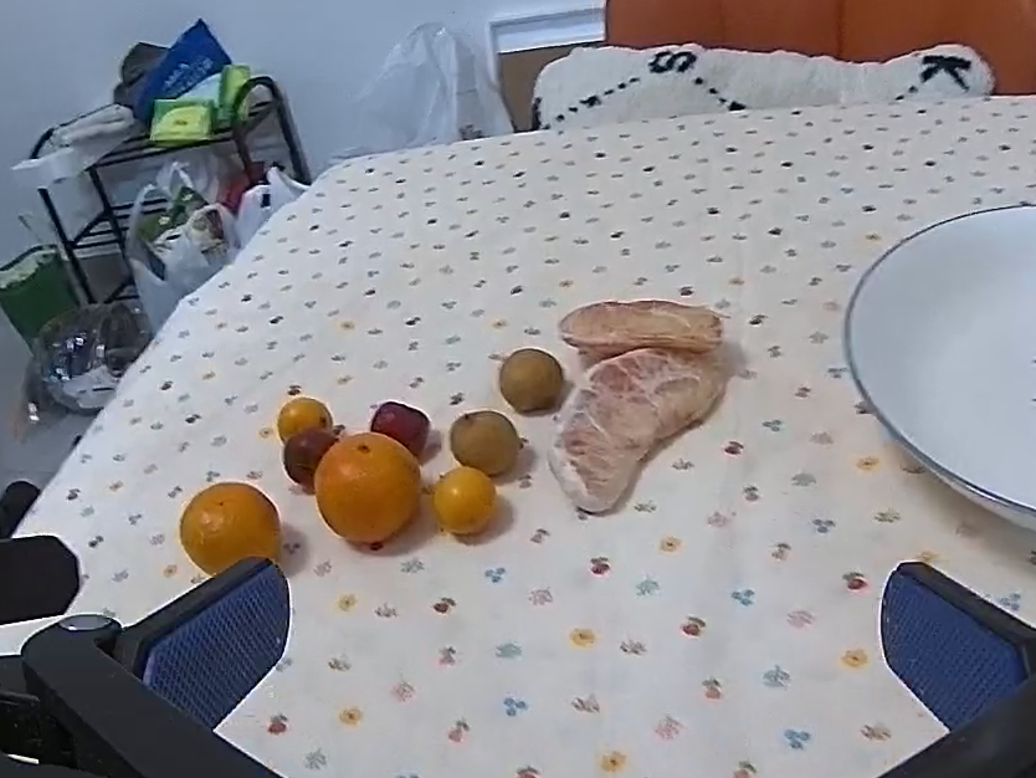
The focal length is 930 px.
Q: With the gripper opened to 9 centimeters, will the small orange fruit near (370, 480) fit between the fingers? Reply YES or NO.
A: YES
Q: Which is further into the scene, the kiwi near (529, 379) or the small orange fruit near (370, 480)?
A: the kiwi
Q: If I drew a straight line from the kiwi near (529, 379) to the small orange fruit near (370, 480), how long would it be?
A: approx. 8.6 centimeters
